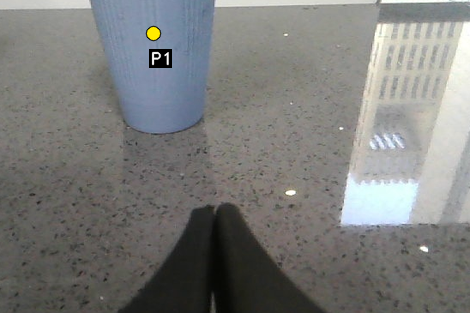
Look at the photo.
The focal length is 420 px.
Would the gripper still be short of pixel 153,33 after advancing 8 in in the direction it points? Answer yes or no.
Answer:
no
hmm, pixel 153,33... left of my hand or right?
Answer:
Left, I think.
